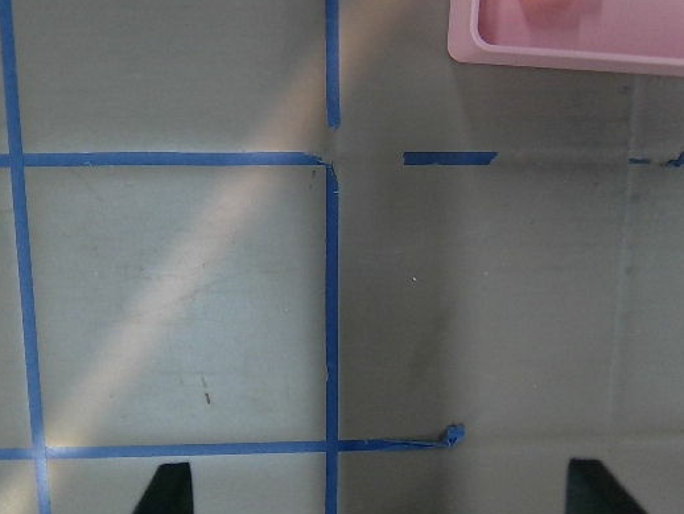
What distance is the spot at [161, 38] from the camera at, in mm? 451 mm
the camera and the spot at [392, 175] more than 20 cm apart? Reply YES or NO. YES
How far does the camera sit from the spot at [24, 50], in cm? 44.7 cm
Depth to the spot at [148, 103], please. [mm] 459 mm
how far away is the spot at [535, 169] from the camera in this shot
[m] 0.486 m
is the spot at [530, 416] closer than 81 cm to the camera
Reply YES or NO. YES
